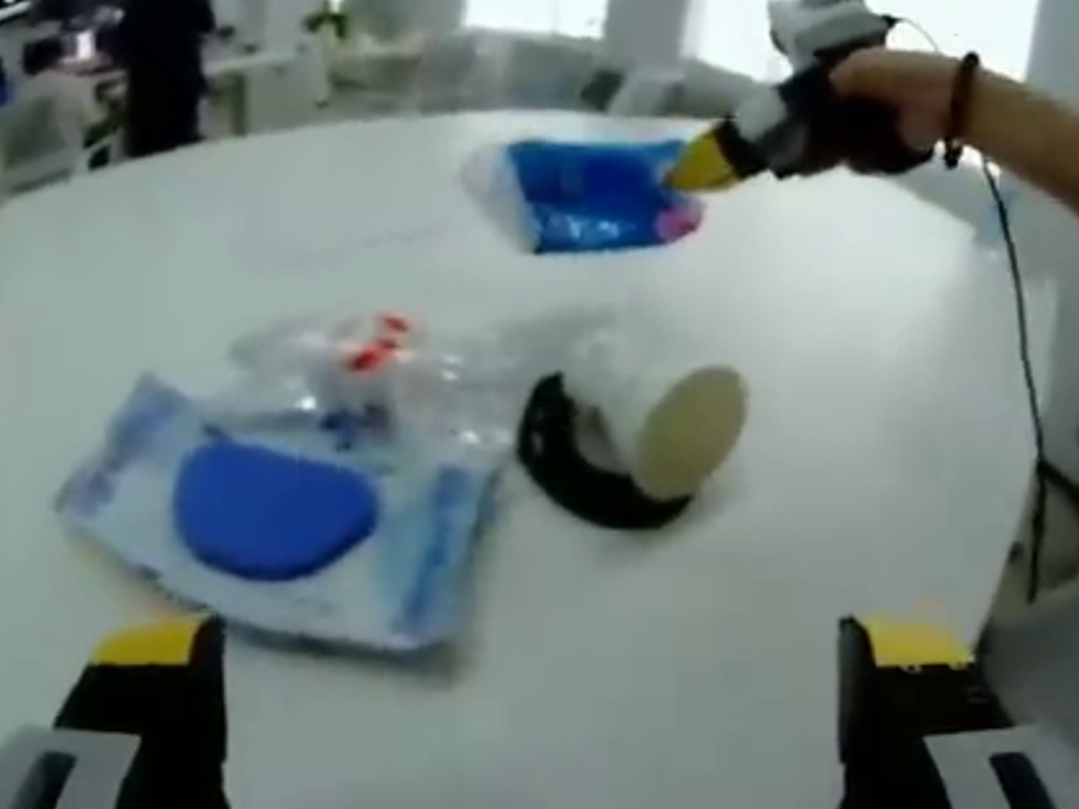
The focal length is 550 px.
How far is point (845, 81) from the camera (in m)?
0.235
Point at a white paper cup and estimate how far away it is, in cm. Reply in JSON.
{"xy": [673, 413], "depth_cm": 23.6}
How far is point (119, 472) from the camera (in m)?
0.225
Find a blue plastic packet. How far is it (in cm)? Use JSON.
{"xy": [593, 199], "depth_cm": 30.3}
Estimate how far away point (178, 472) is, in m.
0.235
